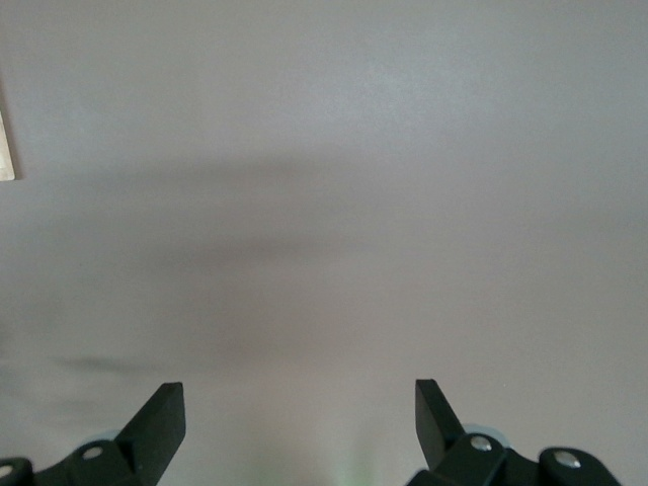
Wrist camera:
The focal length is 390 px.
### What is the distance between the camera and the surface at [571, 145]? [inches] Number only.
20.4

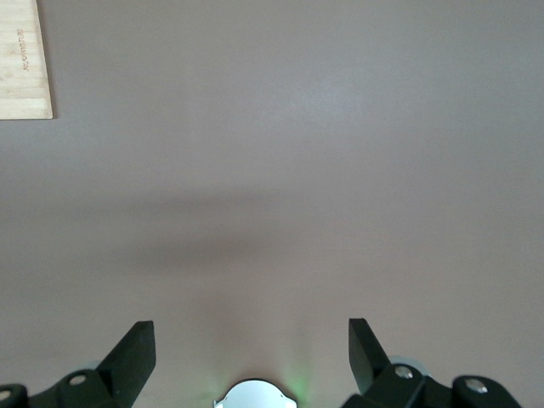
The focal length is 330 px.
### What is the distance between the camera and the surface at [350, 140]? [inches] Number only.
25.0

